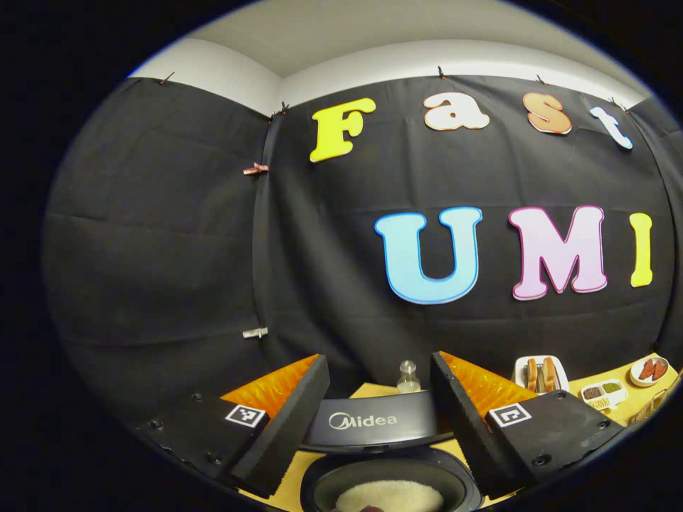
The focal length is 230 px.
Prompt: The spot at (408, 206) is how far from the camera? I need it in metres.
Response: 0.649

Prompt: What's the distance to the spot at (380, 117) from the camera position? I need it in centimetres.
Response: 71.9

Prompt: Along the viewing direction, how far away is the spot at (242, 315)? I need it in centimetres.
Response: 73.8

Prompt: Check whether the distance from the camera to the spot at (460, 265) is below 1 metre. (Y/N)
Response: Y

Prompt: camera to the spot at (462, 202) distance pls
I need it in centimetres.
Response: 57.7

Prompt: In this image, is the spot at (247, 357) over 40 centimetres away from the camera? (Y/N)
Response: Y

